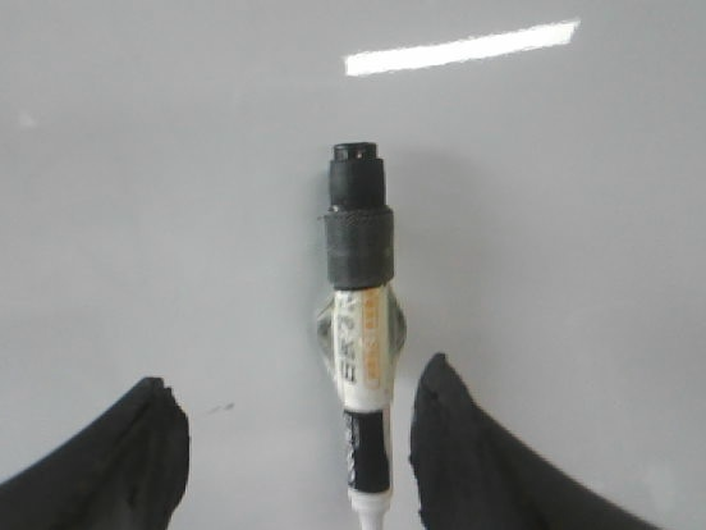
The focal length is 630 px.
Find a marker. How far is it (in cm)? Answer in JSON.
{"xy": [361, 327], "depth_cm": 18.8}
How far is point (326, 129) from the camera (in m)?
0.193
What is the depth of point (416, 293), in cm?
20.8
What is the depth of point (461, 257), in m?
0.204
